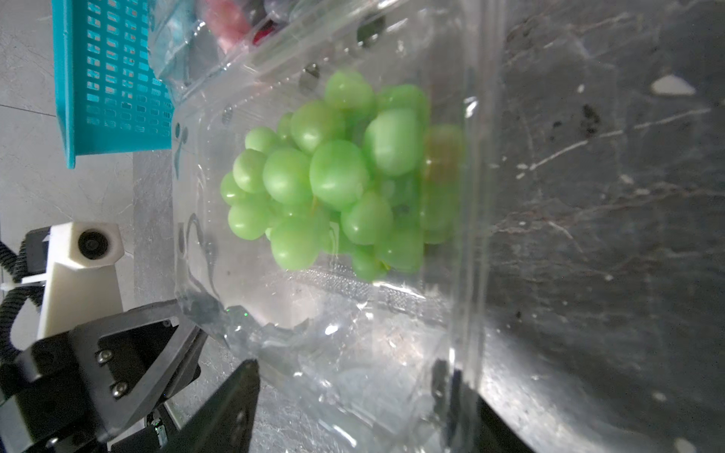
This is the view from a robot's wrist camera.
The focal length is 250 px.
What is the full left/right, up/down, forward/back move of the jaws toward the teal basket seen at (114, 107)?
25.1 centimetres to the left, 7.3 centimetres up and 22.9 centimetres forward

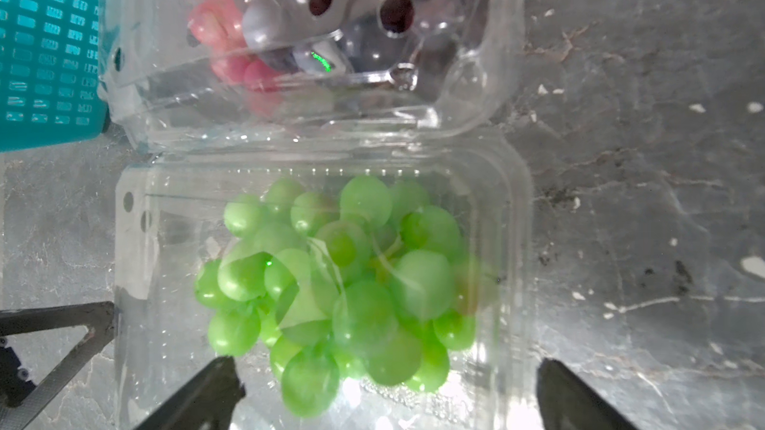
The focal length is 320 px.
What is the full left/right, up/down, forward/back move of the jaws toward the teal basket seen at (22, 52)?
25.1 centimetres to the left, 6.8 centimetres up and 17.0 centimetres forward

